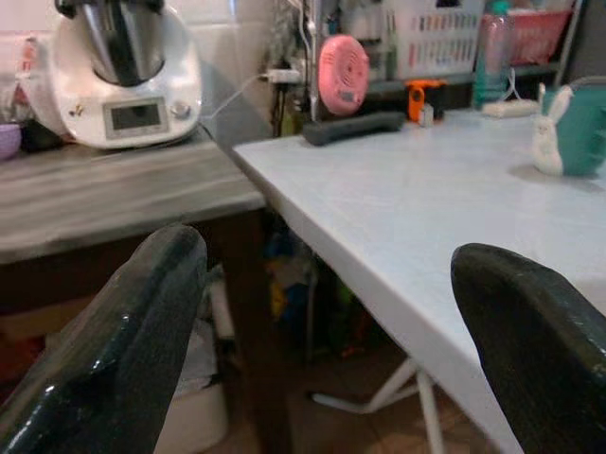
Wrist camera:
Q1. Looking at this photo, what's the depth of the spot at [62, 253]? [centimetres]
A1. 41.2 cm, roughly.

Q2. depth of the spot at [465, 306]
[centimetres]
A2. 9.5 cm from the camera.

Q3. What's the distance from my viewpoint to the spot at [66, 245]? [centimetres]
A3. Its depth is about 41.0 cm.

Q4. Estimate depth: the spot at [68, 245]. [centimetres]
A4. Around 41.1 cm.

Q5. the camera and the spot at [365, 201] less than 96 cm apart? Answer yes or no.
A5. yes

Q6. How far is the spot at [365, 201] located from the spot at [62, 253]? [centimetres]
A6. Close to 34.1 cm.

